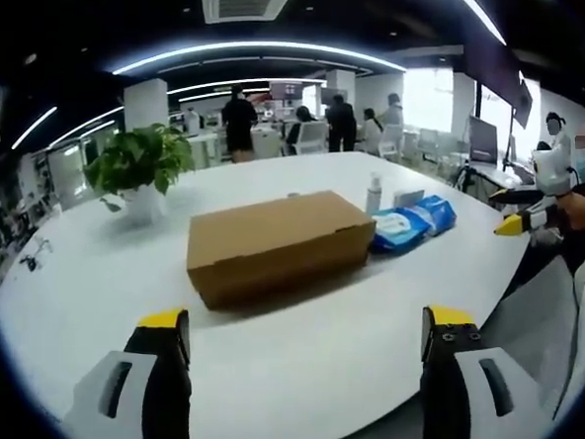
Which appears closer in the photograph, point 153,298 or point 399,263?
point 153,298

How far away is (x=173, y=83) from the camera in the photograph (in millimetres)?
4452

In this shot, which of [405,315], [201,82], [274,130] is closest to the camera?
[405,315]

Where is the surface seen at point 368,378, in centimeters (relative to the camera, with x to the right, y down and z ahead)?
(8.6, 18.9, 18.3)

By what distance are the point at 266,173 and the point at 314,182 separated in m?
0.24

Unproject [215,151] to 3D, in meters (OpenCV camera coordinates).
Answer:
(-1.219, -1.059, 3.024)

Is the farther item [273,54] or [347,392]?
[273,54]

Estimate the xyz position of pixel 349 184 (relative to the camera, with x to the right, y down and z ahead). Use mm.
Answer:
(209, -130, 746)

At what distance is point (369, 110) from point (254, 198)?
320.1 centimetres

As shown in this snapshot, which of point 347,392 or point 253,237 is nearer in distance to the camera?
point 347,392

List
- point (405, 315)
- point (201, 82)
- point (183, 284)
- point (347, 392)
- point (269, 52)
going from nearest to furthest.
point (347, 392) → point (405, 315) → point (183, 284) → point (269, 52) → point (201, 82)

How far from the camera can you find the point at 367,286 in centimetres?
32.0

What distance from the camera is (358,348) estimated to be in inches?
8.75

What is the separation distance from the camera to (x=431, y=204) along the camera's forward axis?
453mm

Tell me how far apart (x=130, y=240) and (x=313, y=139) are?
2740 mm

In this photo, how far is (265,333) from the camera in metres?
0.25

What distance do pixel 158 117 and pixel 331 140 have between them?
4.34 m

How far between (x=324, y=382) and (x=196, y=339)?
0.18m

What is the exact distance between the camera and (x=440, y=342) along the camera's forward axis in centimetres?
6.1

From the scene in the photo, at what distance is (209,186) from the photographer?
79.3cm

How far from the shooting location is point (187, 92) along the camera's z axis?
492.3cm

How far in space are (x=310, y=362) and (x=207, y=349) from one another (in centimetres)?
13.8

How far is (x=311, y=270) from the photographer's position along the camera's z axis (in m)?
0.32
